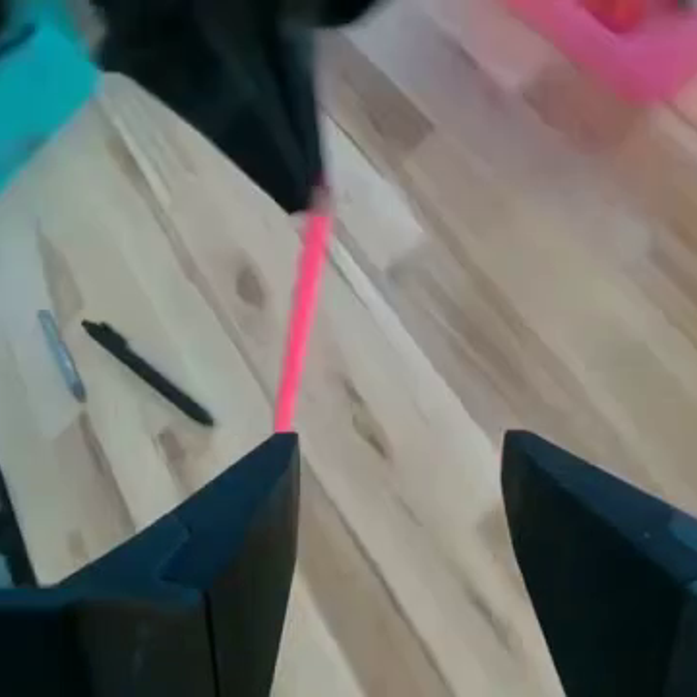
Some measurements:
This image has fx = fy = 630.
Required end-effector translation to the pink bin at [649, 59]? [metres] Leave out the unit. Count right and down and forward as positive.
[0.147, -0.085, 0.266]
